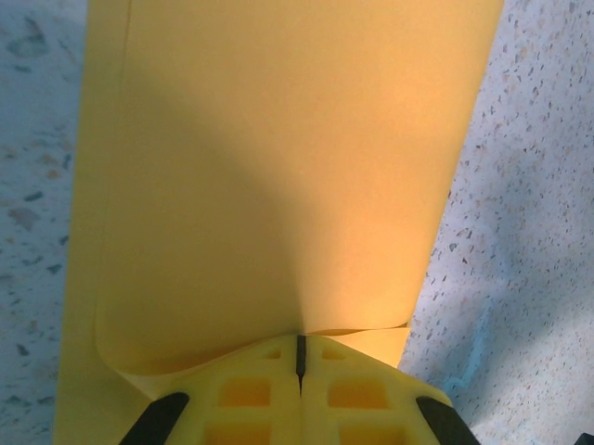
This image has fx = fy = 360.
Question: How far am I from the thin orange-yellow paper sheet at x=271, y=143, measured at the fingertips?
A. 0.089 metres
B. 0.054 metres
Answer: B.

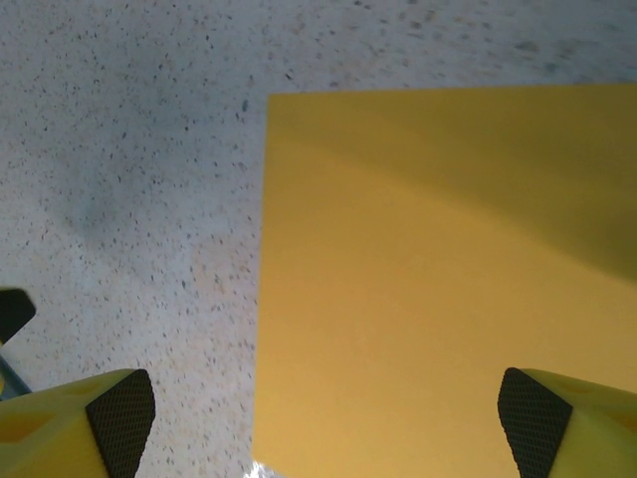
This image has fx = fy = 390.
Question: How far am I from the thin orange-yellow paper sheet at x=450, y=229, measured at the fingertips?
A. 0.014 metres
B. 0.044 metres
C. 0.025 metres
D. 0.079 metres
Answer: D.

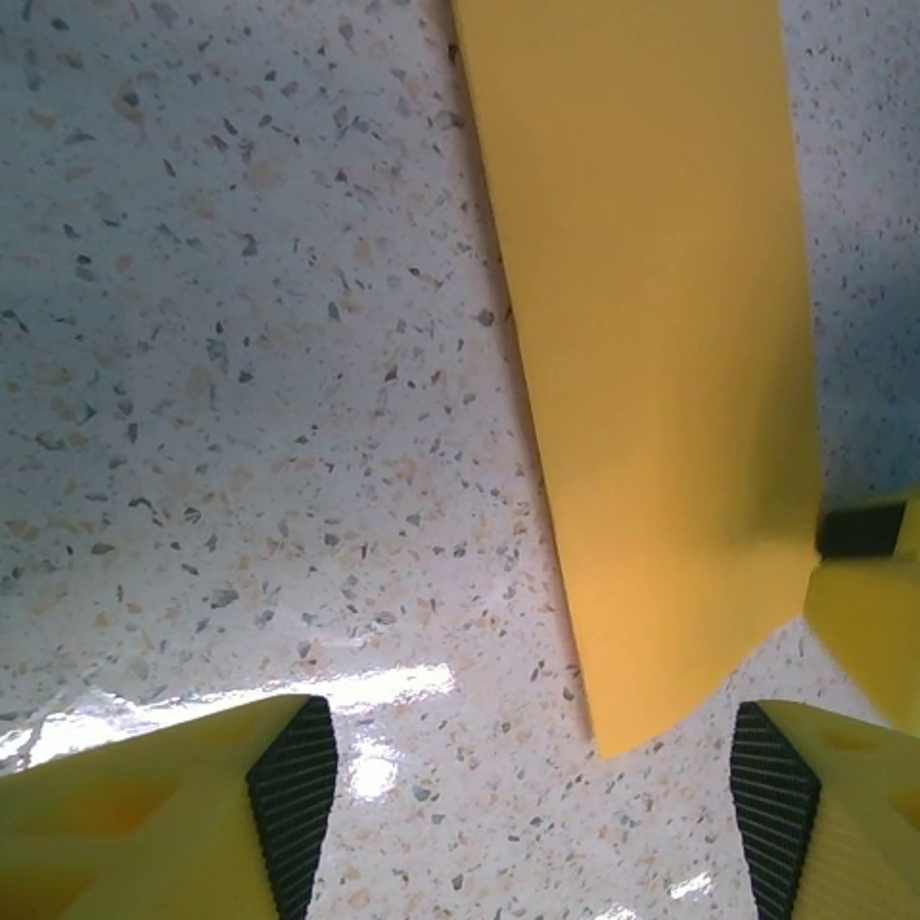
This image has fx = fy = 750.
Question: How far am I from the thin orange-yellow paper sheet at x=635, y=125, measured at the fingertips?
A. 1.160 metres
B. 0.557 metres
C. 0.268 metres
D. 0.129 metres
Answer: D.

